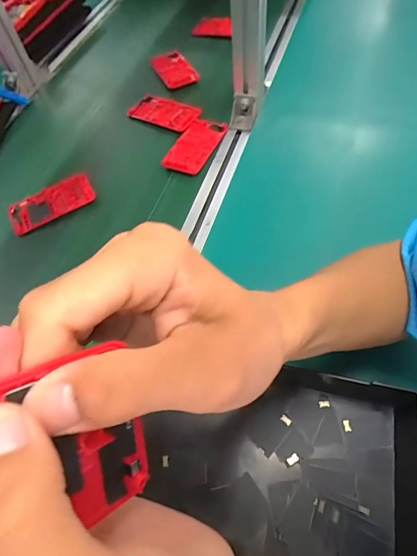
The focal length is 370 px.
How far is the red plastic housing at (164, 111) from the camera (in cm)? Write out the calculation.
Endpoints: (127, 114), (201, 110)
Actual size: about 12.5 cm
Size in the image = sqrt((201 - 127)^2 + (114 - 110)^2) = 74 px
Depth = focal length * actual size / size in the image = 370 * 12.5 / 74 = 62.5 cm
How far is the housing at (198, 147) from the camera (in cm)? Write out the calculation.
Endpoints: (211, 121), (177, 172)
Actual size: about 9.4 cm
Size in the image = sqrt((211 - 177)^2 + (172 - 121)^2) = 61 px
Depth = focal length * actual size / size in the image = 370 * 9.4 / 61 = 57.0 cm
